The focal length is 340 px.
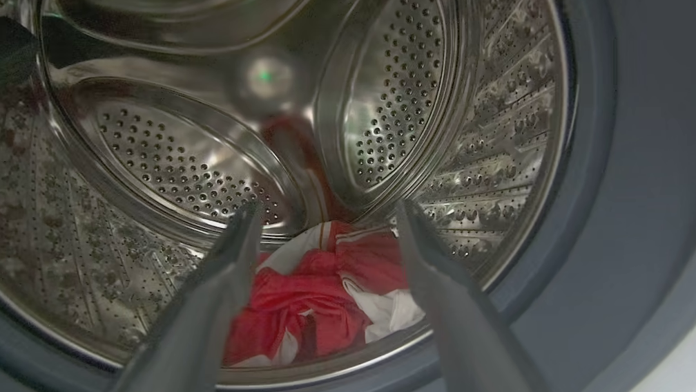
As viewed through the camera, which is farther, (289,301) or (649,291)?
(289,301)

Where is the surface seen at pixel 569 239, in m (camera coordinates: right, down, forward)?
(0.125, 0.025, 0.196)

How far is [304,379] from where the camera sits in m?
0.261

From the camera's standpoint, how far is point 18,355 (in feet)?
0.508

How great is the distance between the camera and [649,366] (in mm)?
151

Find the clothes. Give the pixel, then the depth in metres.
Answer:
(302,296), 0.349 metres

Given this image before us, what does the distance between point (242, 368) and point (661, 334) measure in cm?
25.5

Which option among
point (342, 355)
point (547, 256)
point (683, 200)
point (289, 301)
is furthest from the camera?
point (289, 301)

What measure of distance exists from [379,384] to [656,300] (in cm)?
17.6

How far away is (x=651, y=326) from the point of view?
5.87 inches

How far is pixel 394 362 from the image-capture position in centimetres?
26.2

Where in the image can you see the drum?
(172, 158)

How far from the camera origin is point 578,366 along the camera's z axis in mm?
174

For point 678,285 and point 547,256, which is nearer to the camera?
point 678,285

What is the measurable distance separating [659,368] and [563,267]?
60mm

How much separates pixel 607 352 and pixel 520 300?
0.057m

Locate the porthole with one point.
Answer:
(621, 158)

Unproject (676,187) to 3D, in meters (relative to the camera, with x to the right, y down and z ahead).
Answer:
(0.129, -0.003, 0.134)

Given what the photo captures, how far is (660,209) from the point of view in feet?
0.468

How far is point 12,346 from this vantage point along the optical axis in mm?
154
